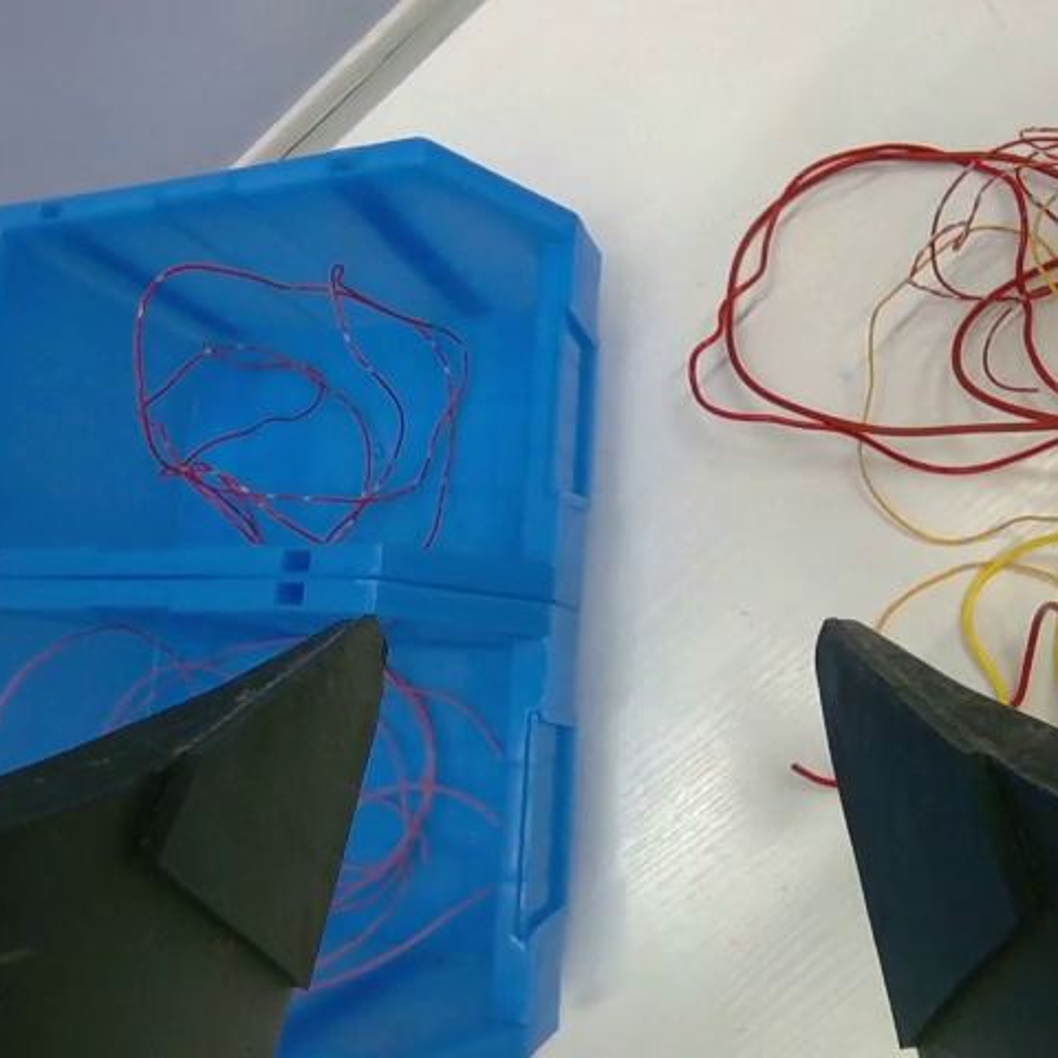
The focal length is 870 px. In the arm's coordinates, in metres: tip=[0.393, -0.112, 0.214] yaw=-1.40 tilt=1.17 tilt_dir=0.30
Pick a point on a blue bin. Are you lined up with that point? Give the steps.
Blue bin: pixel (49, 486)
Where the gripper would land if lowered vertically: (776, 710)
Gap right in the image: about -0.287 m
Gap up in the image: about 0.095 m
Image right, in the arm's axes = (cos(yaw), sin(yaw)) = (cos(-1.40), sin(-1.40)) = (0.170, -0.985)
Image up, in the arm's axes = (-sin(yaw), cos(yaw)) = (0.985, 0.170)
Move = gap right * image right + gap up * image up = -0.287 * (0.170, -0.985) + 0.095 * (0.985, 0.170) = (0.045, 0.299) m
New position = tip + move = (0.393, -0.112) + (0.045, 0.299) = (0.438, 0.187) m
Distance to move = sqrt(0.045^2 + 0.299^2) = 0.302 m
Lined up (within 0.02 m)? 0.302 >= 0.02, so no
